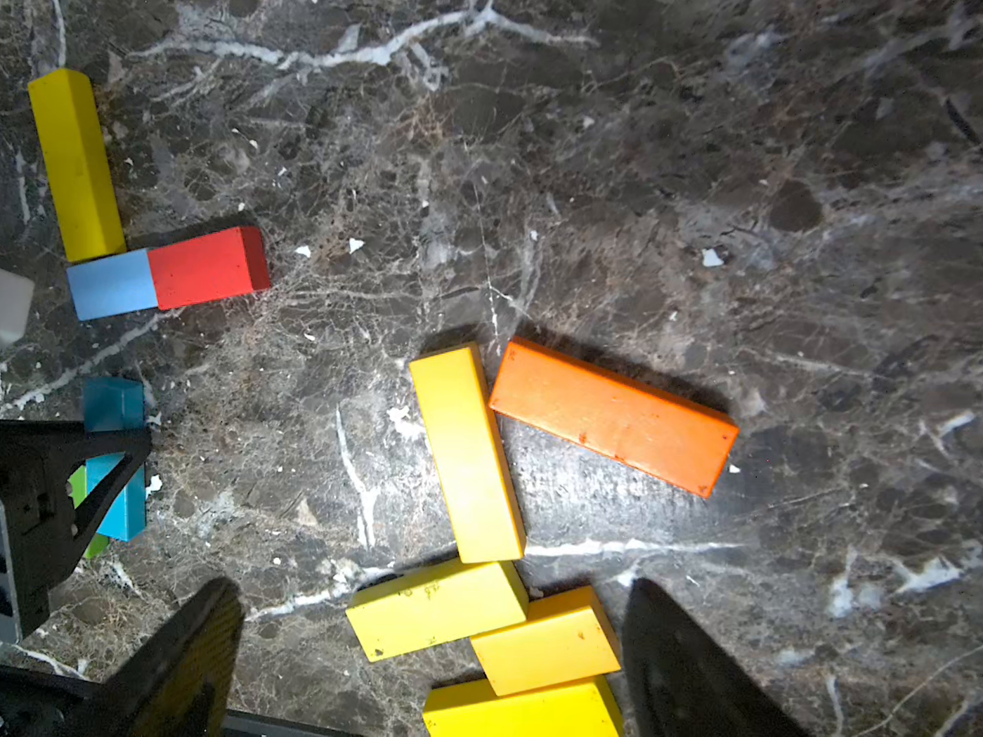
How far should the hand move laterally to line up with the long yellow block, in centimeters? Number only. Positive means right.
-18.6
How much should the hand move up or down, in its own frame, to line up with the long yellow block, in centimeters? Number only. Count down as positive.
-4.8
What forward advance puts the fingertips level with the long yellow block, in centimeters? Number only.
19.1
